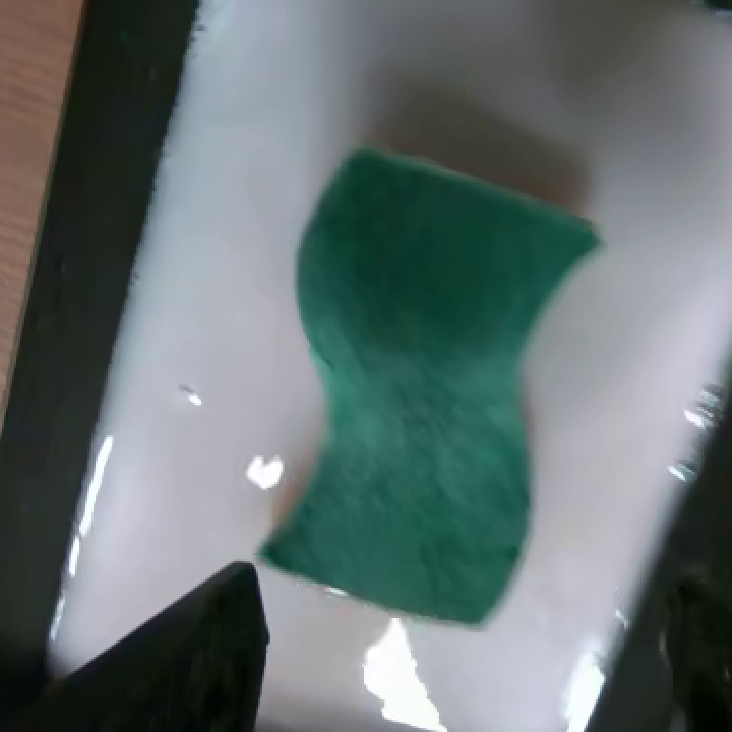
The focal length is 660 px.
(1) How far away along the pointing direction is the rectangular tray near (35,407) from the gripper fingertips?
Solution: Approx. 0.065 meters
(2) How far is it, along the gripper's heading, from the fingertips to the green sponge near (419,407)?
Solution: Approx. 0.076 meters
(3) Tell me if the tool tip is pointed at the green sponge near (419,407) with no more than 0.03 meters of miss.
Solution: Yes
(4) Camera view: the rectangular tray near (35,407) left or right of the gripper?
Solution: Left
